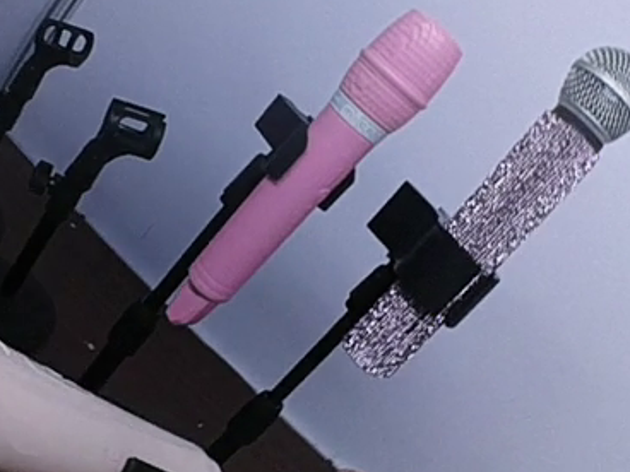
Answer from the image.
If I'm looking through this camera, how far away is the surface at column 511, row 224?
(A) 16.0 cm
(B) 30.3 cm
(B)
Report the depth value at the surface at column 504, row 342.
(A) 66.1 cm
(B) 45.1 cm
(A)
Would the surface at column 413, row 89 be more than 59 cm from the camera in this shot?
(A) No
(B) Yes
(A)
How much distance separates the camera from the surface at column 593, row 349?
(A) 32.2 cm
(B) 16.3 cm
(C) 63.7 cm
(C)
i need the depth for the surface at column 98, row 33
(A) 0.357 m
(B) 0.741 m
(B)
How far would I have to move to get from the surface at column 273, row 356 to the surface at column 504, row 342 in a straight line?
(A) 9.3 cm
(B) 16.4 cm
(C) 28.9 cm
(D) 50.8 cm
(C)
